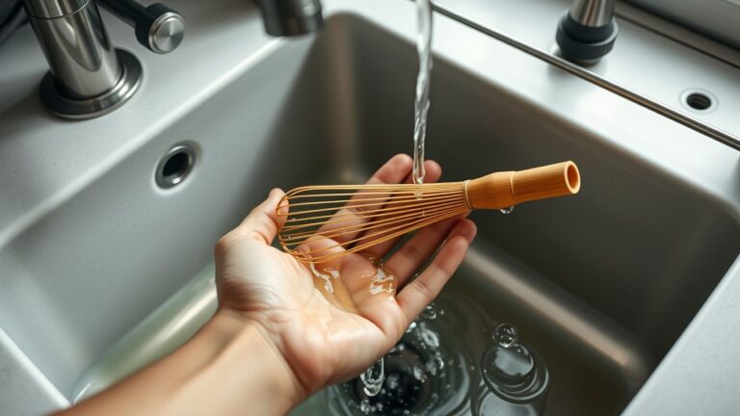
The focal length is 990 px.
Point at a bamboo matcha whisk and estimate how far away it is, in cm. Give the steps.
Location: (404, 208)
Endpoints: (279, 231), (577, 176)
Size in pixels = √((577 − 279)² + (231 − 176)²) = 303 px
Physical size ≈ 18.7 cm
Distance = focal length × physical size / size in pixels = 990 × 18.7 / 303 = 61.1 cm
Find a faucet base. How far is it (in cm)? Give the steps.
Location: (97, 101)
Endpoints: (46, 108), (141, 77)
Size in pixels = √((141 − 46)² + (108 − 77)²) = 100 px
Physical size ≈ 6.1 cm
Distance = focal length × physical size / size in pixels = 990 × 6.1 / 100 = 60.4 cm
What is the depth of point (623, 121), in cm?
58.8
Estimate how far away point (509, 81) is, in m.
0.611
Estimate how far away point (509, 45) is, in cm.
63.7
